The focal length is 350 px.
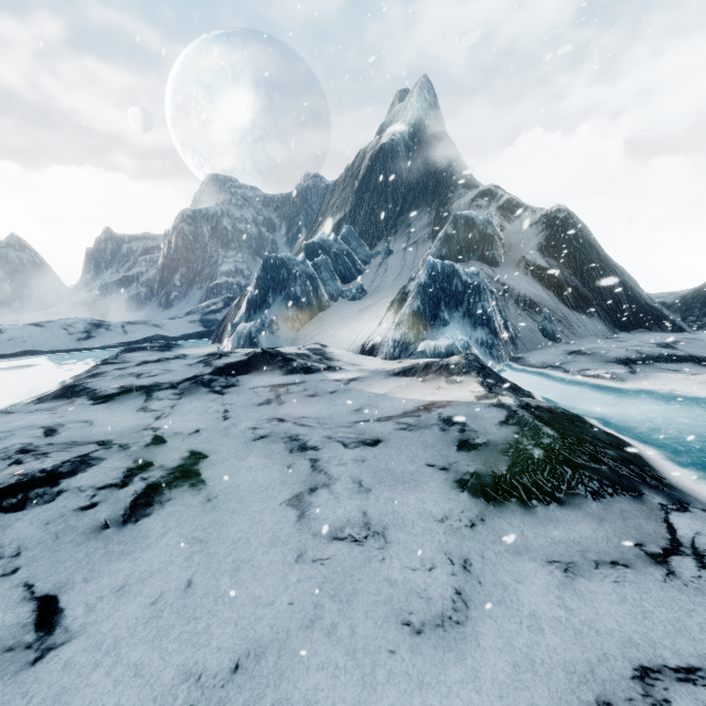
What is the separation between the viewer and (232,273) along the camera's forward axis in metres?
60.9

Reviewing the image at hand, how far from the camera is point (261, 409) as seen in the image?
1145 cm

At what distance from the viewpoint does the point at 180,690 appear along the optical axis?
10.6 feet

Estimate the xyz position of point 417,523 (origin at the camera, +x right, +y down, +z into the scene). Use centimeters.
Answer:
(99, 262, 543)

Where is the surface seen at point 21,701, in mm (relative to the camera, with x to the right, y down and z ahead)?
(-2971, 3120, 3164)

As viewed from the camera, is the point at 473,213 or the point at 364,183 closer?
the point at 473,213

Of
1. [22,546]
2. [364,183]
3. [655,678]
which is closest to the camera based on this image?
[655,678]

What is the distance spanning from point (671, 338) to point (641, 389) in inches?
509

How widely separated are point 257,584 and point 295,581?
18.6 inches

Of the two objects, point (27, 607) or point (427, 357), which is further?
point (427, 357)

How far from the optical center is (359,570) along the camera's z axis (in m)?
4.54

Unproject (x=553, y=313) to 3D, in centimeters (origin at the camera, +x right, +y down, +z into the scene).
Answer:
(1342, -262, 2366)

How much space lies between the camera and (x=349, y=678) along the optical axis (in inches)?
131

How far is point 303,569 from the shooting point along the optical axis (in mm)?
4602

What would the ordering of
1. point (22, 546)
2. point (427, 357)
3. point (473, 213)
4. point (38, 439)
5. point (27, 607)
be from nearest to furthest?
point (27, 607) < point (22, 546) < point (38, 439) < point (427, 357) < point (473, 213)

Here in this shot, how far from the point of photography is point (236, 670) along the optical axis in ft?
11.2

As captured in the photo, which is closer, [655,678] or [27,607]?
[655,678]

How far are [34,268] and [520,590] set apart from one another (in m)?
108

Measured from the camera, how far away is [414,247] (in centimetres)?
3622

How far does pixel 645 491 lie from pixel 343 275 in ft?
102

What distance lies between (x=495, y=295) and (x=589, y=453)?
1706 centimetres

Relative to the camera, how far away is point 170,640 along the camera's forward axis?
3.72m

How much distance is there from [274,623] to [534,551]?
3.58 m
